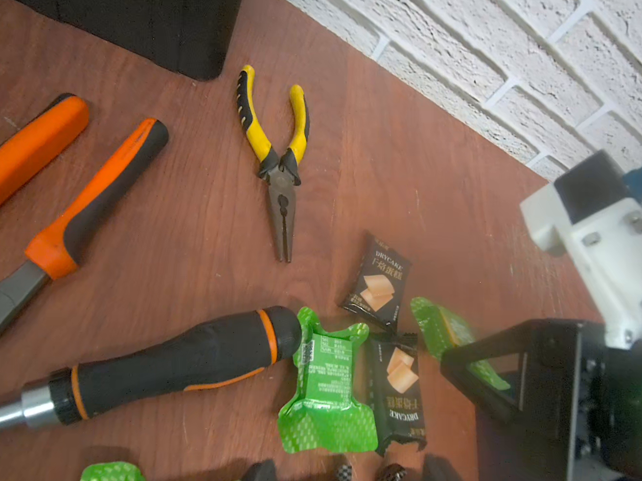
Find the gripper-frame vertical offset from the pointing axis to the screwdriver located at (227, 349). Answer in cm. 2.1 down
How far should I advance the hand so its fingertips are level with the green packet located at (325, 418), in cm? 8.5
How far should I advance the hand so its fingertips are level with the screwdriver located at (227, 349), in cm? 8.0
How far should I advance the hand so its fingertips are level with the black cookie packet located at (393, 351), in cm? 14.3
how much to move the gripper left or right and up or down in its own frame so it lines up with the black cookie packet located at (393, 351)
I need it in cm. 3.2 right, 7.2 down
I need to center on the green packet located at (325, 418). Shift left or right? left
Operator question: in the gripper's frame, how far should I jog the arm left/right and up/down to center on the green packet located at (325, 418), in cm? 1.7 left, 7.6 down
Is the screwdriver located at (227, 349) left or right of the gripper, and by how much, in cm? 6.7 left
